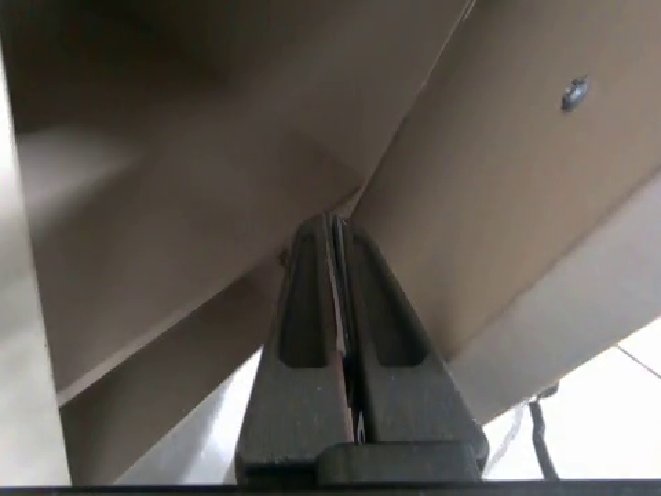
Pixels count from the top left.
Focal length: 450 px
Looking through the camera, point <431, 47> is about 41.7 cm away.
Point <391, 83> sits 45.4 cm from the camera.
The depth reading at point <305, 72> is 50.1 cm.
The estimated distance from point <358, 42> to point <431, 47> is 7.7 cm.
